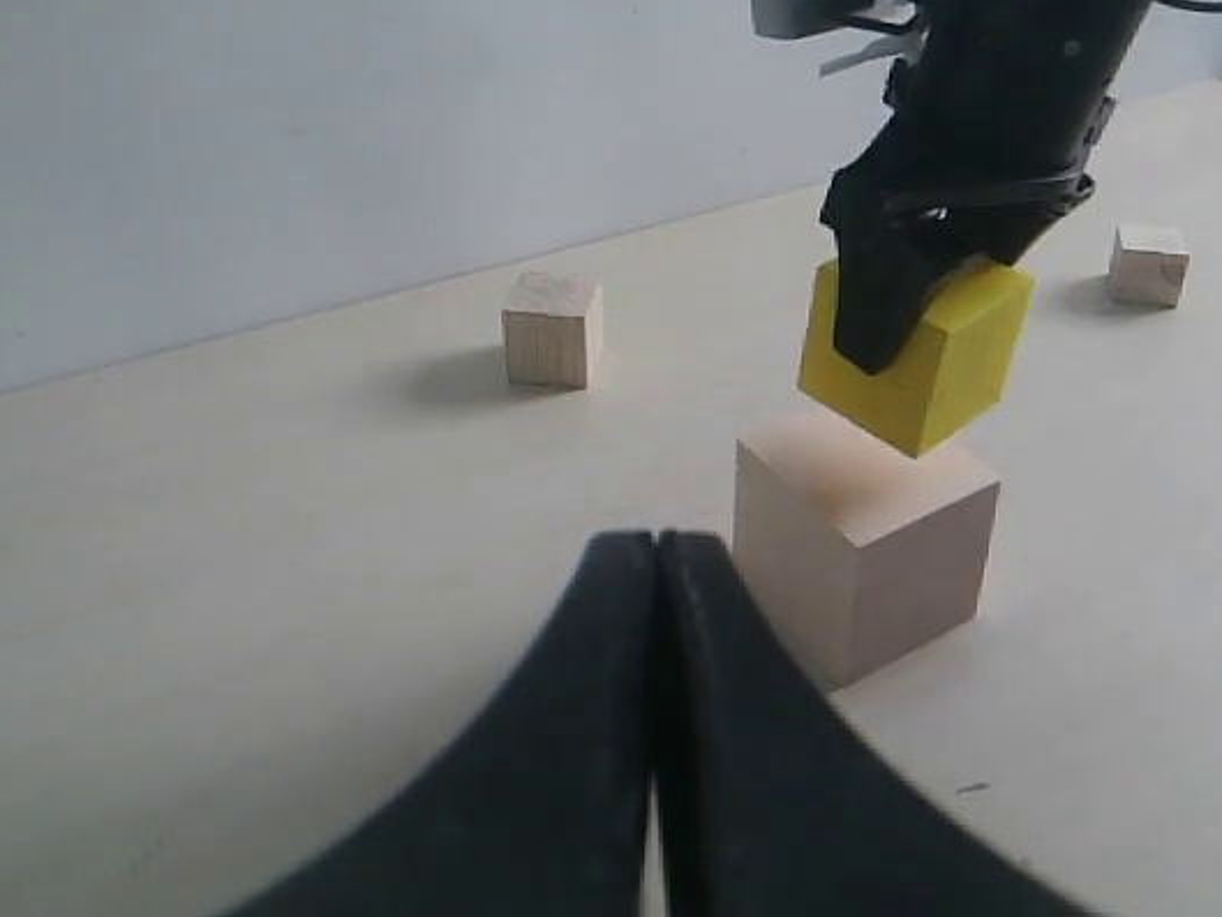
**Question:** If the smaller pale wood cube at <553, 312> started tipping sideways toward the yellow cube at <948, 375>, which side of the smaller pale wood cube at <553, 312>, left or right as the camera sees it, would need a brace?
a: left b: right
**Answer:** b: right

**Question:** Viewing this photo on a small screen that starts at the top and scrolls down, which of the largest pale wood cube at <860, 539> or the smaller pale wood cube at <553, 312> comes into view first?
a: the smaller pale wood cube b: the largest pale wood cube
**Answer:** a: the smaller pale wood cube

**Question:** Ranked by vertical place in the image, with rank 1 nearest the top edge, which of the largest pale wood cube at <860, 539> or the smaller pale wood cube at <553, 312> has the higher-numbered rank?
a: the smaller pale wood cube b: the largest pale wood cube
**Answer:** b: the largest pale wood cube

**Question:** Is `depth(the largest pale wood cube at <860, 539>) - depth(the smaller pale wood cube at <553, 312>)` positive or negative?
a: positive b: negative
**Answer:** b: negative

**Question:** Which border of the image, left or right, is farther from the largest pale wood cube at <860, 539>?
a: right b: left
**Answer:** b: left

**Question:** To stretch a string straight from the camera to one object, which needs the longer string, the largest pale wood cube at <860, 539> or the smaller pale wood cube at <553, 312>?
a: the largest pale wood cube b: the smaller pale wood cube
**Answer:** b: the smaller pale wood cube

